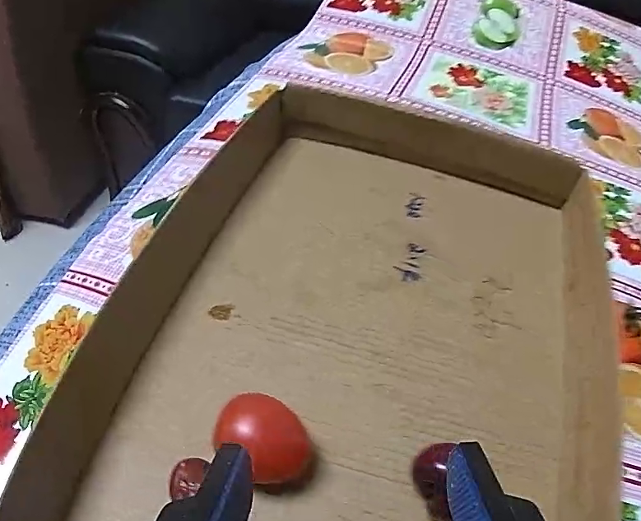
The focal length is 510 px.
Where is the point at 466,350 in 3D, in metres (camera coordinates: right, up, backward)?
(0.068, -0.041, -0.227)

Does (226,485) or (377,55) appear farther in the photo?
(377,55)

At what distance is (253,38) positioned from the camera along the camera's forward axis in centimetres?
139.5

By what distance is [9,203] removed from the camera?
4.448 feet

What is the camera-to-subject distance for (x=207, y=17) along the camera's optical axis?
1.254 m

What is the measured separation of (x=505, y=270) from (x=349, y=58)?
26.0 cm

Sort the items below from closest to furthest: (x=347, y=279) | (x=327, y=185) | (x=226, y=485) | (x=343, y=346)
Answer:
1. (x=226, y=485)
2. (x=343, y=346)
3. (x=347, y=279)
4. (x=327, y=185)

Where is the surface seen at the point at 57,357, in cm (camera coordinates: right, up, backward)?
(-12.6, -4.3, -21.6)

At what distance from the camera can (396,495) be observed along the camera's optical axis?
179 millimetres

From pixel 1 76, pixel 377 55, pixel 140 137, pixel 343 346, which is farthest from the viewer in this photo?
pixel 140 137

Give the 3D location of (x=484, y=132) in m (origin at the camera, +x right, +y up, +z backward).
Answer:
(0.100, 0.081, -0.298)

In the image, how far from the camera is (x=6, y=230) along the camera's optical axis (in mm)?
1365

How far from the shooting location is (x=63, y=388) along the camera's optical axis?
0.169 metres

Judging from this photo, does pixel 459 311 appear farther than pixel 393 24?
No

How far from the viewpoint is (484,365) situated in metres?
0.222

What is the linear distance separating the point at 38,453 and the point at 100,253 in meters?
0.134

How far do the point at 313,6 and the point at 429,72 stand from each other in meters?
1.091

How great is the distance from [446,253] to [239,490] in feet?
0.651

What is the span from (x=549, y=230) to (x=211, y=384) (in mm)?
219

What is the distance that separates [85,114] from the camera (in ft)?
4.216

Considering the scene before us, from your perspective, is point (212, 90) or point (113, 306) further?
point (212, 90)

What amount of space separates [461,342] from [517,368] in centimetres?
3.0

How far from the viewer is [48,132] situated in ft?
3.910
